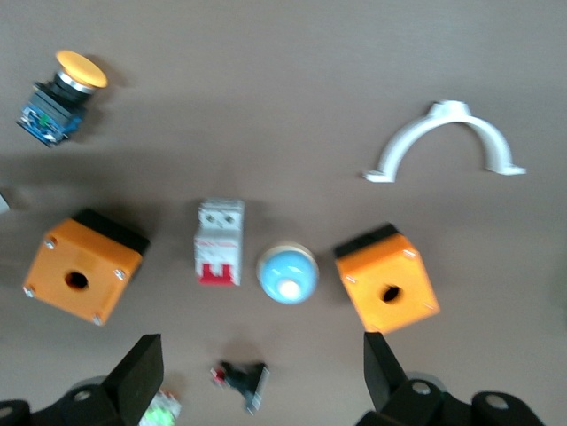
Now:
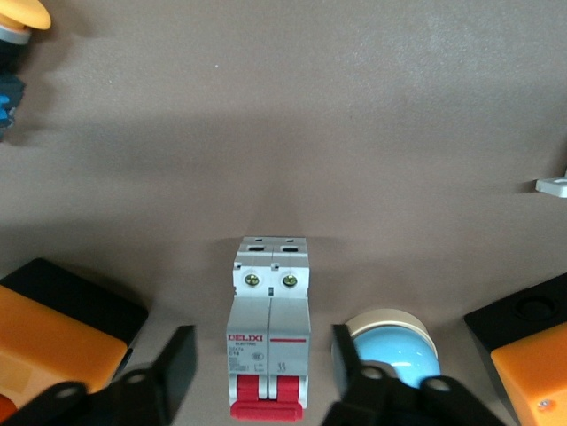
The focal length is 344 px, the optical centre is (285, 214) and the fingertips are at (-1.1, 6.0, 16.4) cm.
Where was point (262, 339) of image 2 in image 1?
[214, 245]
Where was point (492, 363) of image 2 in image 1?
[335, 264]
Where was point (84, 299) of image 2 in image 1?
[116, 231]
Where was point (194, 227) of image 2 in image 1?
[178, 191]
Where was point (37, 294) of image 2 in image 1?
[92, 226]
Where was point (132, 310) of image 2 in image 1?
[142, 239]
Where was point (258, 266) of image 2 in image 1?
[213, 211]
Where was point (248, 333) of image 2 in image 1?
[206, 240]
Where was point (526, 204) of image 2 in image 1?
[358, 184]
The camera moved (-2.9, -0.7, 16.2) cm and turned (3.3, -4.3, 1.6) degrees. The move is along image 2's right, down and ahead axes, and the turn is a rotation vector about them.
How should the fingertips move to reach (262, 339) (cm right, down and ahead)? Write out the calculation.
Same point in image 1: (214, 245)
Lens distortion: small
Without the rotation = (214, 245) rotated by (-3.3, 4.3, -1.6) degrees = (241, 266)
Disparity in y = 266 − 339 = -73 px
Pixels from centre = 266 − 214 = 52 px
Depth = (focal length × move down − pixels from centre × move ahead) ÷ disparity = (344 × (-0.7) − 52 × 16.2) ÷ (-73) = (-240.8 − 842.4) ÷ (-73) = -1083.2 ÷ (-73) = 14.8 cm
Right of the camera = (x − centre x) × depth ÷ focal length = (262 − 285) × 14.8 ÷ 344 = -1.0 cm
Down from the camera = (y − centre y) × depth ÷ focal length = (339 − 214) × 14.8 ÷ 344 = 5.4 cm
From the fingertips = (right, down, depth) − fingertips = (-1.0, 5.4, 14.8) − (-1.1, 6.0, 16.4) = (0.1, -0.6, -1.6) cm
If I closed now, would that point be between the fingertips? yes
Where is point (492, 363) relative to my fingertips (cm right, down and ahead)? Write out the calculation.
Same point in image 1: (335, 264)
Lens distortion: small
Without the rotation = (335, 264) rotated by (-3.3, 4.3, -1.6) degrees = (364, 283)
Disparity in x = 364 − 492 = -128 px
Pixels from centre = 364 − 285 = 79 px
Depth = (focal length × move right − pixels from centre × move ahead) ÷ disparity = (344 × (-2.9) − 79 × 16.2) ÷ (-128) = (-997.6 − 1279.8) ÷ (-128) = -2277.4 ÷ (-128) = 17.8 cm
Right of the camera = (x − centre x) × depth ÷ focal length = (492 − 285) × 17.8 ÷ 344 = 10.7 cm
Down from the camera = (y − centre y) × depth ÷ focal length = (363 − 214) × 17.8 ÷ 344 = 7.7 cm
From the fingertips = (right, down, depth) − fingertips = (10.7, 7.7, 17.8) − (-1.1, 6.0, 16.4) = (11.8, 1.7, 1.4) cm
If I closed now, would that point be between the fingertips? no
